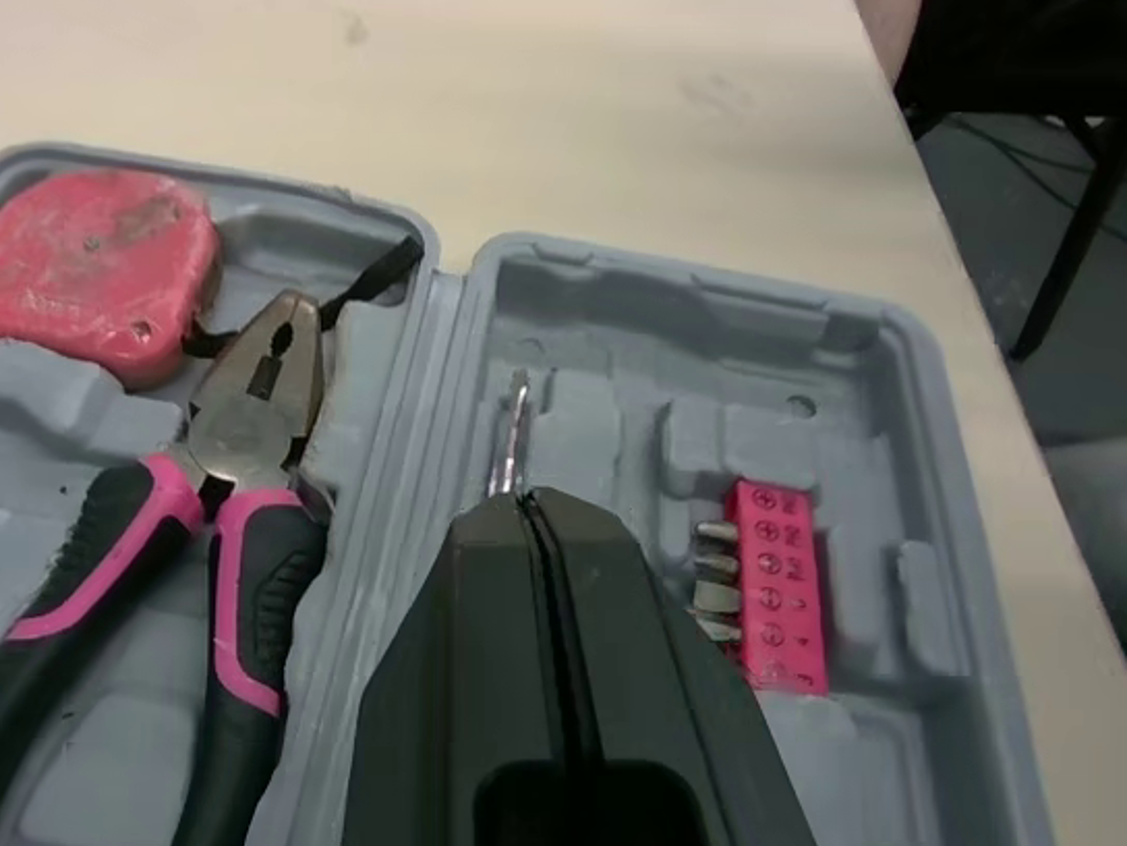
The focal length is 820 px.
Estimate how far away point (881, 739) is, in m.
0.16
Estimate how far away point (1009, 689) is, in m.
0.16
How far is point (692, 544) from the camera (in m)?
0.18
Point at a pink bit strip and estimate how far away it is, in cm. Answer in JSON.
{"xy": [170, 500], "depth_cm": 16.4}
